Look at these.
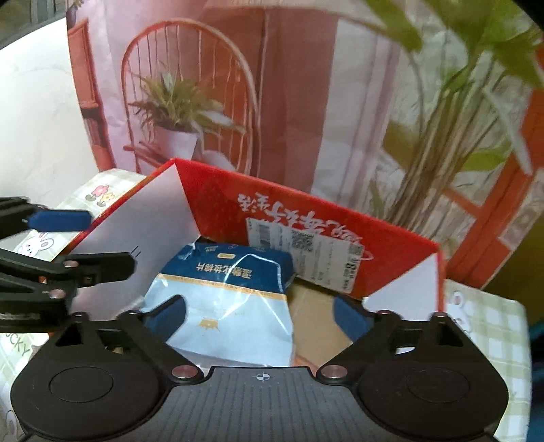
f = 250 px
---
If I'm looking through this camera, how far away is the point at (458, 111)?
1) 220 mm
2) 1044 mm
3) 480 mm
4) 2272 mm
1
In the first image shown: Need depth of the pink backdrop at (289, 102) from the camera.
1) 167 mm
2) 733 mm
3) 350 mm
3
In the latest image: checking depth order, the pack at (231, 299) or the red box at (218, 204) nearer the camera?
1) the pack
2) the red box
1
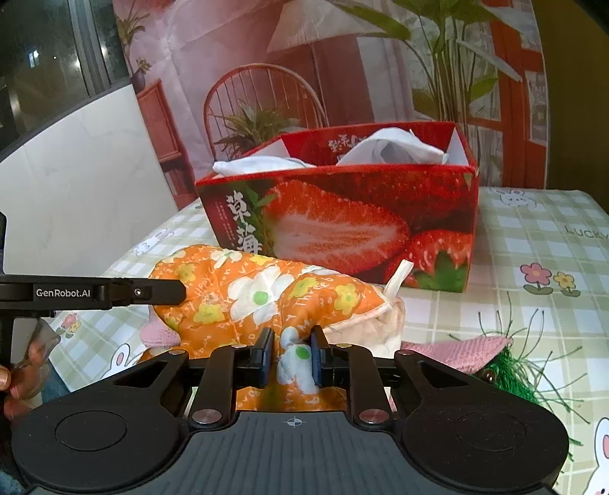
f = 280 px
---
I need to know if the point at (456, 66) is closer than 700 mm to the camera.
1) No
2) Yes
2
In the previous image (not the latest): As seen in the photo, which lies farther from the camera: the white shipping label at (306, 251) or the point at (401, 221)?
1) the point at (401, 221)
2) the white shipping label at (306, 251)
1
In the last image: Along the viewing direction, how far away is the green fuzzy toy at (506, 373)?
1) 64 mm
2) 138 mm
2
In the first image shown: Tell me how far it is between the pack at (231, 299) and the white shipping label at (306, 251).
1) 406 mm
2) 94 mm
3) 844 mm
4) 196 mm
2
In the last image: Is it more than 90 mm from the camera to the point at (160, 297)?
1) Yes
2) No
1
